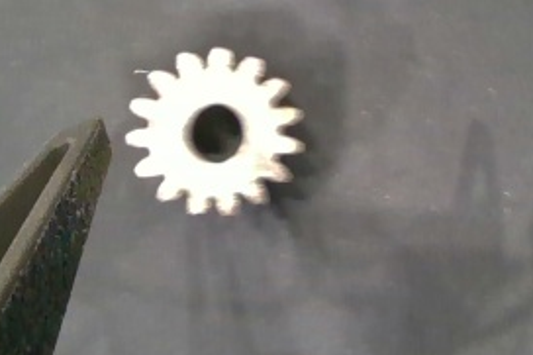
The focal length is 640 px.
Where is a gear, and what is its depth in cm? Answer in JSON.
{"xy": [214, 140], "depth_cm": 17.0}
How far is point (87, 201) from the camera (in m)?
0.12
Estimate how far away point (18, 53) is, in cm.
17.2
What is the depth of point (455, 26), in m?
0.19
